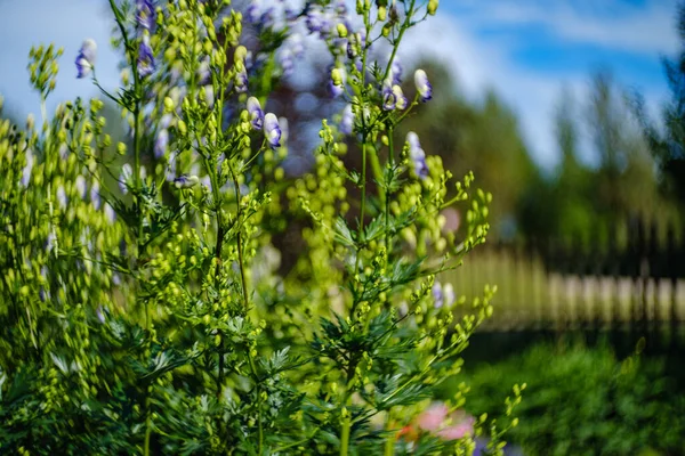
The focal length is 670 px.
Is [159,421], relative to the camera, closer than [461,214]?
Yes

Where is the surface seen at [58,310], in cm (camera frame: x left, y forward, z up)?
(104, 246, -30)

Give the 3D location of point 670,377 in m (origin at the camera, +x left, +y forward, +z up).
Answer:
(-2.57, 5.24, -1.17)

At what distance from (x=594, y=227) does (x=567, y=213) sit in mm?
2147

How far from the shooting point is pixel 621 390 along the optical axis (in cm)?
488

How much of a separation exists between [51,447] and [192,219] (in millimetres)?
1021

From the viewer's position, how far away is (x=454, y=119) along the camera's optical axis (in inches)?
1144

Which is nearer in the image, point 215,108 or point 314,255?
point 215,108

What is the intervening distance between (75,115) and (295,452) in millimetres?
1365

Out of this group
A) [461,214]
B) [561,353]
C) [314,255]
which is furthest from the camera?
[461,214]

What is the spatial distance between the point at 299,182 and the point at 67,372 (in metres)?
1.10

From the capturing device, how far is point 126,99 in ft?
6.87

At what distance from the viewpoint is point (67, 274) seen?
260 cm

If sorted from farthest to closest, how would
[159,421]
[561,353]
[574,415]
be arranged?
[561,353] > [574,415] > [159,421]

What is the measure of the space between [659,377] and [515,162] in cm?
2878

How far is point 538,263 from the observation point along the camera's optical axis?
1052 cm

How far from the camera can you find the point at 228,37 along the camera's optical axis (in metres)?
2.00

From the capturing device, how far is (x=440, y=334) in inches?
83.7

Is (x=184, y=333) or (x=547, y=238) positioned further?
(x=547, y=238)

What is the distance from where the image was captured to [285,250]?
895 centimetres

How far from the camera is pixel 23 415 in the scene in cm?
238

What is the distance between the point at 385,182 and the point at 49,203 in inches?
45.2

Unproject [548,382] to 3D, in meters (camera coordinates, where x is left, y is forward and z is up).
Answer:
(-1.46, 4.73, -1.09)
